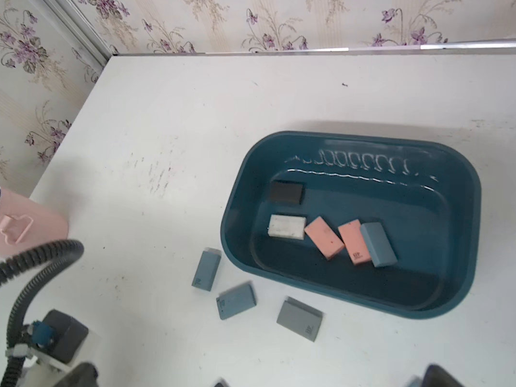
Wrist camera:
- Sweeping a ruler's edge top-to-bottom across the picture, which object does it meet first, the blue-grey eraser @ 372,231 or the blue eraser @ 237,300?
- The blue-grey eraser
- For someone standing opposite the camera and facing it, is the blue eraser @ 237,300 to their right or left of the blue-grey eraser @ 372,231?
- Right
- A cursor meant for the blue-grey eraser @ 372,231 was placed on the blue eraser @ 237,300 by mistake. Which direction, as seen in this photo, corrects it: left or right?
- Right
